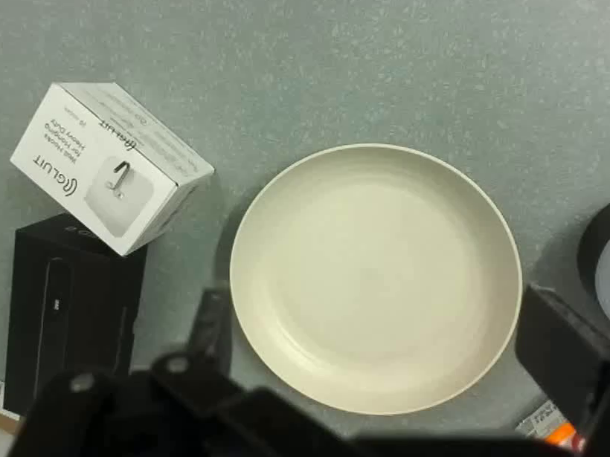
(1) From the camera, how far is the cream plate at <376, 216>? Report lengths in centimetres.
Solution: Approximately 49.9 cm.
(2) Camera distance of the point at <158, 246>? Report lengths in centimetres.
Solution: Approximately 55.1 cm.
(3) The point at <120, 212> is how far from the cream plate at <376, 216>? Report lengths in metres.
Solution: Approximately 0.225 m.
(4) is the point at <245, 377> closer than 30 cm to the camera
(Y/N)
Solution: N.
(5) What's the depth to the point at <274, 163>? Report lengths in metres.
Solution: Approximately 0.509 m.
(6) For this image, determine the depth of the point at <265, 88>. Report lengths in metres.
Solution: Approximately 0.493 m.
